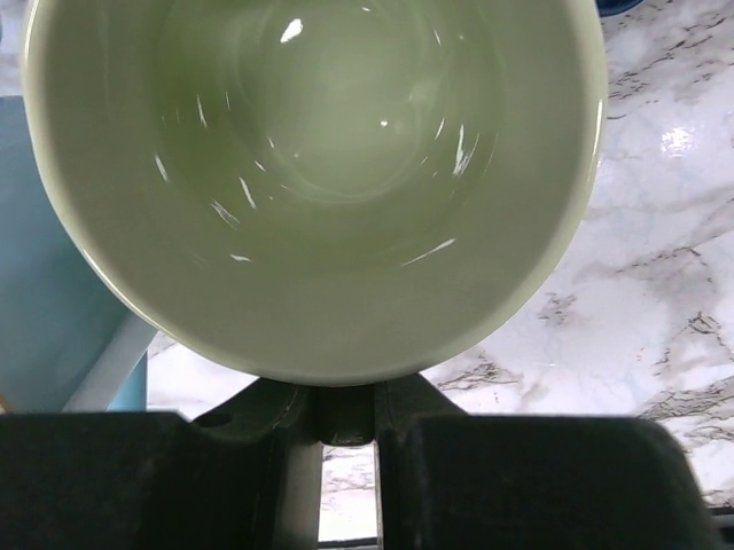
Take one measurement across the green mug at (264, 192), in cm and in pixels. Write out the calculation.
Actual span ≈ 9.1 cm
Edges: (48, 192), (588, 192)
Span in the image = 588 - 48 = 540 px
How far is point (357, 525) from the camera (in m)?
0.258
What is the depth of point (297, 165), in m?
0.143
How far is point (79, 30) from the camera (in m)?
0.071
